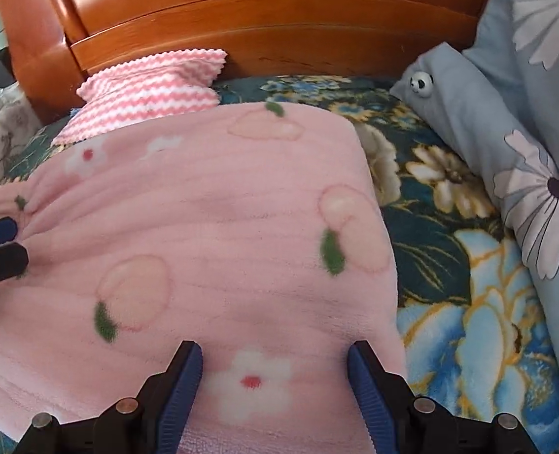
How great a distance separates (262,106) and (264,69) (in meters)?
0.239

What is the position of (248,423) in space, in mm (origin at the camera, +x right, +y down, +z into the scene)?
(-11, 69, 91)

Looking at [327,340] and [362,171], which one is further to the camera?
[362,171]

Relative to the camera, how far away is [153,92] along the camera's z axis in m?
0.301

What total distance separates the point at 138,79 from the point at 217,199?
0.275m

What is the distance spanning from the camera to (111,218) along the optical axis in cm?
14.7

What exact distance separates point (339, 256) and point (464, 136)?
0.205 m

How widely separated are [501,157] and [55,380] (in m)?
0.322

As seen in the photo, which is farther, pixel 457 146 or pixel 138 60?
pixel 138 60

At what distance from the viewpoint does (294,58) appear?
366 mm

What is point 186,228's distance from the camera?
14.0 cm

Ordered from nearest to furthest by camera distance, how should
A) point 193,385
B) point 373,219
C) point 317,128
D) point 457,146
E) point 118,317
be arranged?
1. point 193,385
2. point 118,317
3. point 373,219
4. point 317,128
5. point 457,146

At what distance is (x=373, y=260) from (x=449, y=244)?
0.396ft

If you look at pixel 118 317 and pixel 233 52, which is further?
pixel 233 52

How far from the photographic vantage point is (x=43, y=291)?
0.126m

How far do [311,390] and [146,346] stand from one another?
0.069 meters

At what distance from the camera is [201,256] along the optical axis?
5.17 inches

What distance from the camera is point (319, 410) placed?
0.094 meters

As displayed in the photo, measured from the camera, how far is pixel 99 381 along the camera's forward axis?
0.323ft

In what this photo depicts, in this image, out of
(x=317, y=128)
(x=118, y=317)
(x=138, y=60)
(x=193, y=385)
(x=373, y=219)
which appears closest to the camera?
(x=193, y=385)

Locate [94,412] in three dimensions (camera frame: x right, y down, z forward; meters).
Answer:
(-0.077, 0.073, 0.090)

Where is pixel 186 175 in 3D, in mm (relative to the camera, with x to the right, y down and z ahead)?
(-49, -28, 155)

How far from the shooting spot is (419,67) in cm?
27.5
